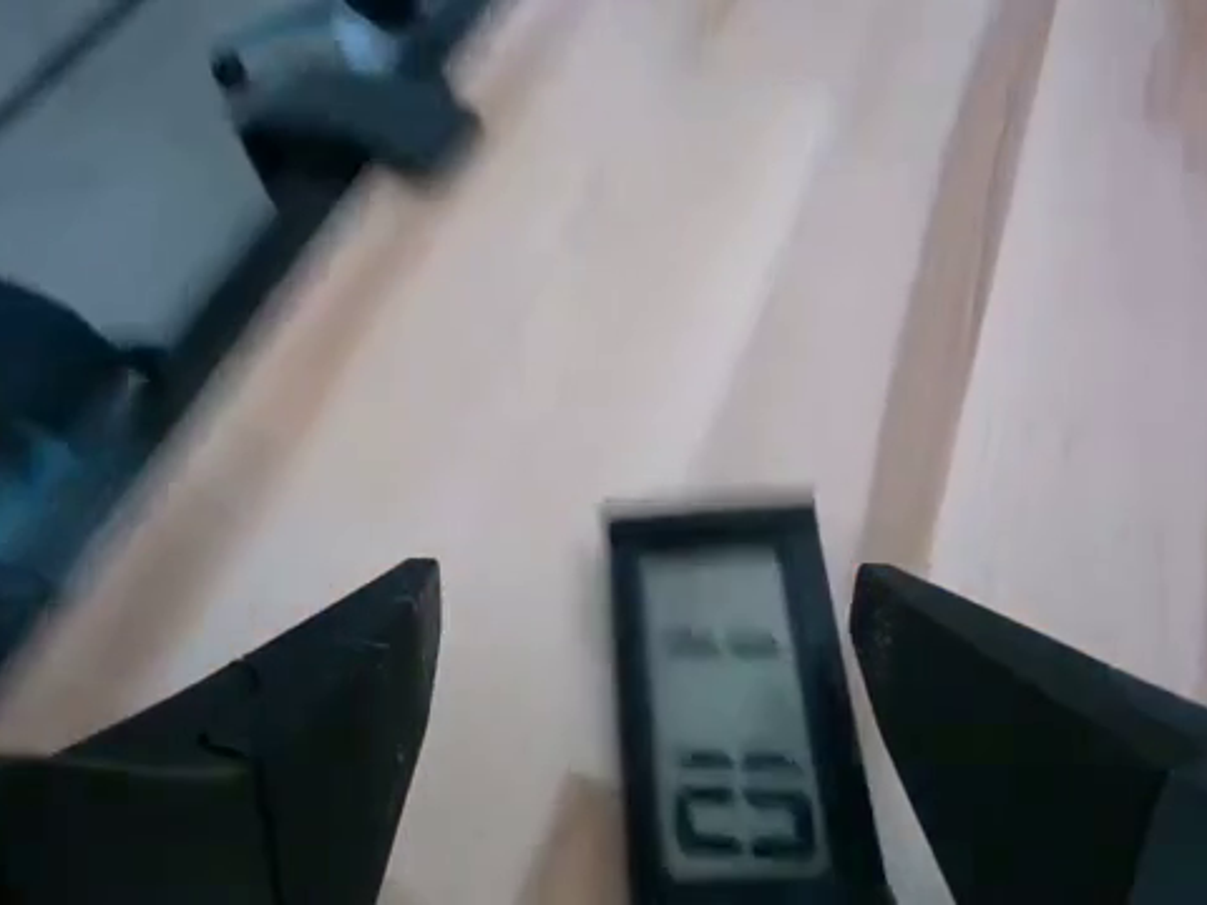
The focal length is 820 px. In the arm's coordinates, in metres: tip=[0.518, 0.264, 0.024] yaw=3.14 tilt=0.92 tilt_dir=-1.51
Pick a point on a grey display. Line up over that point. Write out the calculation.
Grey display: pixel (735, 770)
Spot straight below the gripper: (651, 640)
Error right in the image ~ 0.010 m
Error up in the image ~ -0.019 m
Image right, in the arm's axes = (cos(yaw), sin(yaw)) = (cos(3.14), sin(3.14)) = (-1.000, 0.002)
Image up, in the arm's axes = (-sin(yaw), cos(yaw)) = (-0.002, -1.000)
Move = error right * image right + error up * image up = 0.010 * (-1.000, 0.002) + (-0.019) * (-0.002, -1.000) = (-0.010, 0.019) m
Target = tip + move = (0.518, 0.264) + (-0.010, 0.019) = (0.508, 0.283) m
Distance to move = sqrt((-0.010)**2 + 0.019**2) = 0.021 m
Lined up before moving (within 0.02 m)? 0.021 >= 0.02, so no
